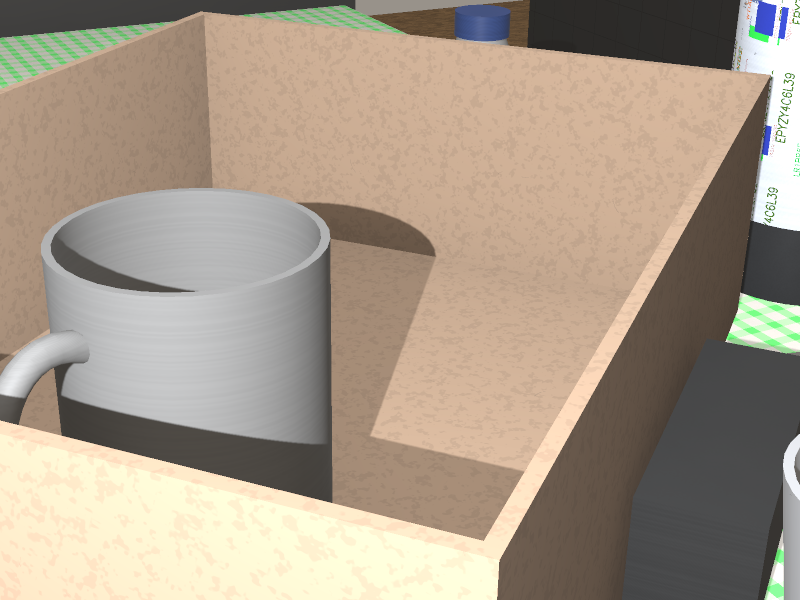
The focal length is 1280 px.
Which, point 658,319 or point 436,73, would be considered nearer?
point 658,319

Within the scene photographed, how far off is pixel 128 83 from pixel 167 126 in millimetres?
45

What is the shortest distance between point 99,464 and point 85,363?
109 millimetres

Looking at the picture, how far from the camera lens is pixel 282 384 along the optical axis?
15.55 inches

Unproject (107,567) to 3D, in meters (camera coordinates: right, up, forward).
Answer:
(-0.067, -0.062, 0.295)

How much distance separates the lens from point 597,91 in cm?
61.7

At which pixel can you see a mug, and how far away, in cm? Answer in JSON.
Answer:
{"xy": [191, 350], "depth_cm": 37.5}

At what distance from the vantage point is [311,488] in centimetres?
42.3

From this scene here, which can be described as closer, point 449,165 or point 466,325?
point 466,325

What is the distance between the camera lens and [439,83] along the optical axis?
0.647m

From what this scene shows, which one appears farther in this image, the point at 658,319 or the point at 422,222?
the point at 422,222

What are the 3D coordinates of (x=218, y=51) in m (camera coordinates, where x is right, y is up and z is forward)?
(-0.098, 0.134, 0.688)

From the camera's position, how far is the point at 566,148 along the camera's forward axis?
634 millimetres

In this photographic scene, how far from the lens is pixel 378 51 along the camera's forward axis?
2.141ft

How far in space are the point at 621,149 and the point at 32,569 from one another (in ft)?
1.307

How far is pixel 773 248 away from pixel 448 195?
167mm

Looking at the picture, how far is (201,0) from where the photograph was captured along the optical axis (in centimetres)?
119.6

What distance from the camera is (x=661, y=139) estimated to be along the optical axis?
61.4 cm
